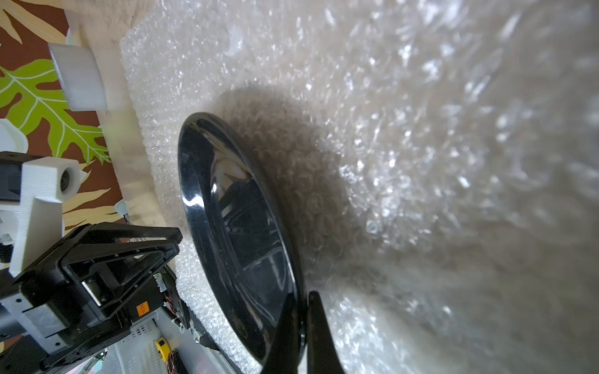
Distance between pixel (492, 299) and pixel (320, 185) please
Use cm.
~7.0 cm
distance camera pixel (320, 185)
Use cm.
~10.0 cm
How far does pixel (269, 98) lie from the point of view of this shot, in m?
~0.105 m
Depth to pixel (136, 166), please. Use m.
~0.348 m
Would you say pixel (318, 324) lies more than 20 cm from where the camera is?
No
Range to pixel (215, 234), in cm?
~16.9 cm
